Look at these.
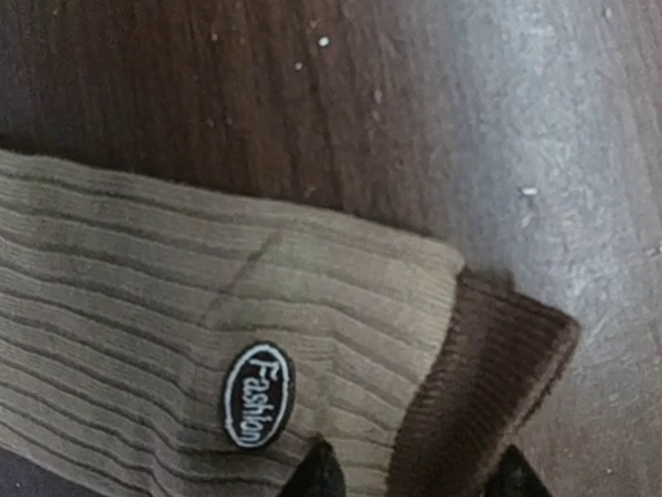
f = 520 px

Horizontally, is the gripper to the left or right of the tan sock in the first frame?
Right.
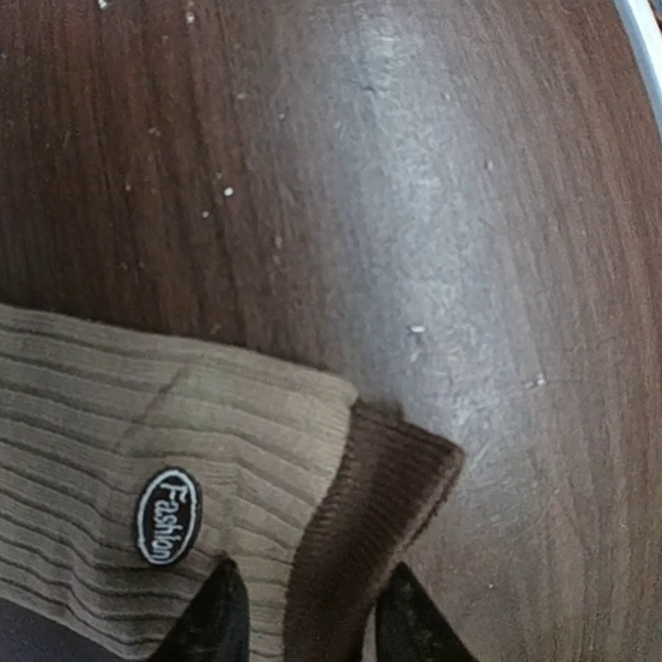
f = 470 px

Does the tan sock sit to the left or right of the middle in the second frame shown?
Left.
